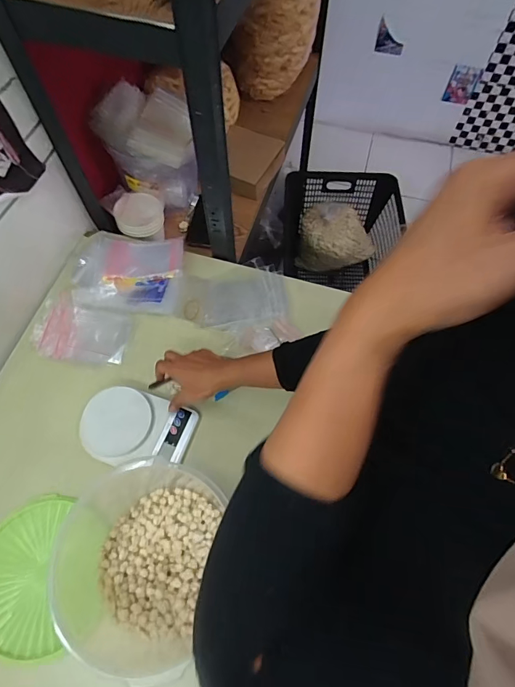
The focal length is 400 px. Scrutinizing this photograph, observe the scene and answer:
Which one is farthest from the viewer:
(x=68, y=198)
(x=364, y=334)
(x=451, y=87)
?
(x=451, y=87)

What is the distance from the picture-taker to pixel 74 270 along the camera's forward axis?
0.788 m

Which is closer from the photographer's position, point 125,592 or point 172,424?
point 125,592

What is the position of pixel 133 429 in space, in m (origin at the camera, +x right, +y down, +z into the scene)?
(-0.206, 0.143, 0.675)

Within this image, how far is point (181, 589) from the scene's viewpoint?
526 millimetres

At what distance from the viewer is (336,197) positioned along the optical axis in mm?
1667

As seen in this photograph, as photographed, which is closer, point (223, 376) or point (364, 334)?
point (364, 334)

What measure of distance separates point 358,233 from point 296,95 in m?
0.526

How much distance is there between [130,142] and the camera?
800 millimetres

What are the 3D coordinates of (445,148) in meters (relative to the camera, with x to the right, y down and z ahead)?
(0.967, -1.005, 2.086)

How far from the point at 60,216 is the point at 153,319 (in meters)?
0.271

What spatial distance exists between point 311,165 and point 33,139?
1.815 m

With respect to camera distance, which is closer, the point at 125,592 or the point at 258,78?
the point at 125,592

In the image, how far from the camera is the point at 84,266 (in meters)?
0.796

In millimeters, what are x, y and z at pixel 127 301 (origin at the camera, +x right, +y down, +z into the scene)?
(-252, -81, 788)

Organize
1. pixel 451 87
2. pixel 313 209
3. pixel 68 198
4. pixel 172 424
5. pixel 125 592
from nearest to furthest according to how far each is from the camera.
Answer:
pixel 125 592, pixel 172 424, pixel 68 198, pixel 313 209, pixel 451 87

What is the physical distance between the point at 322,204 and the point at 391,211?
28.0 centimetres

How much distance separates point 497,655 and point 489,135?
238.6cm

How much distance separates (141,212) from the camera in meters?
0.911

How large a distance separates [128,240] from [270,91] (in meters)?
0.710

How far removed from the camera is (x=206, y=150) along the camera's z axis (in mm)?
619

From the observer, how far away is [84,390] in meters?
0.742

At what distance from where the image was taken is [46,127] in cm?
68.7
